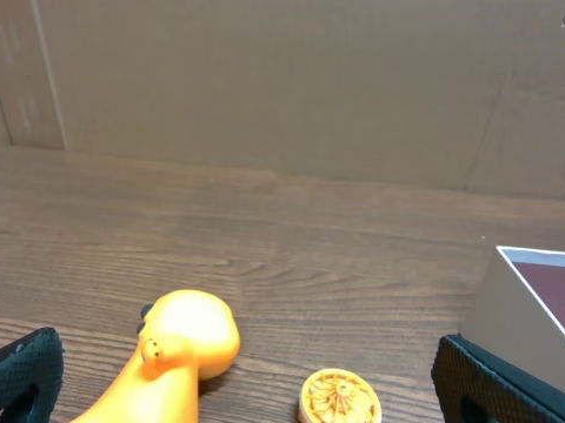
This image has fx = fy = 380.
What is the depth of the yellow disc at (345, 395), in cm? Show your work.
Real span: about 4.9 cm
Opposite edges: (300, 395), (376, 395)
Apparent span = 376 - 300 = 76 px
Distance = focal length * real span / apparent span = 380 * 4.9 / 76 = 24.5 cm
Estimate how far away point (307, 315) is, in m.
0.343
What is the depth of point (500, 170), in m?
0.562
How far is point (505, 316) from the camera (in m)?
0.267
